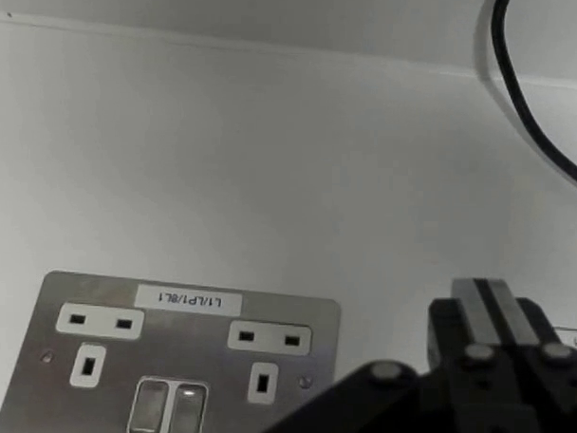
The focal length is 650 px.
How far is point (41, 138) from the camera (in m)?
0.357
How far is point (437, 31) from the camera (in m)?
0.375
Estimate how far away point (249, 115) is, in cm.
37.6
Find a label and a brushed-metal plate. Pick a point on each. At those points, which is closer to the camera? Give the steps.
Label: pixel (204, 302), depth ≈ 32.0 cm
Brushed-metal plate: pixel (65, 421), depth ≈ 28.8 cm
Comparison: 28.8 < 32.0
Closer: brushed-metal plate
